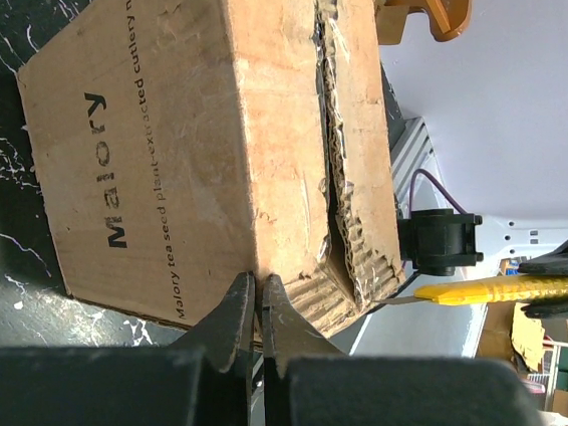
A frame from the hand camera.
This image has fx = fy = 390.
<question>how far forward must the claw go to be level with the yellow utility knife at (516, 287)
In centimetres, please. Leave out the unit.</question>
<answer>1.0</answer>
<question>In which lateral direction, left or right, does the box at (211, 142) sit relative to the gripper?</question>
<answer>left</answer>
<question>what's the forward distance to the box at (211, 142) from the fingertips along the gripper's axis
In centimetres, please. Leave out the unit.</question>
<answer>3.2</answer>
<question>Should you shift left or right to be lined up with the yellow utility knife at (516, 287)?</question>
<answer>right</answer>
